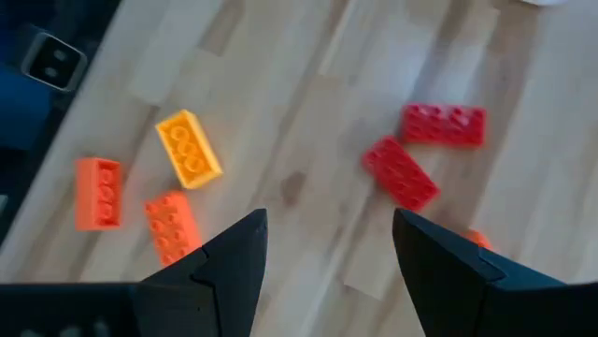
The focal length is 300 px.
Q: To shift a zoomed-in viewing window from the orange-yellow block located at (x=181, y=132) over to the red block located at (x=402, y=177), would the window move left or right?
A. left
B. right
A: B
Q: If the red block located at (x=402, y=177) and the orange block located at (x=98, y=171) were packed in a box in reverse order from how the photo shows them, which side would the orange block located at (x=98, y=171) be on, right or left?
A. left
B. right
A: B
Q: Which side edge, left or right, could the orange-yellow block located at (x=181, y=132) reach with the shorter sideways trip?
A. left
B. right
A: A
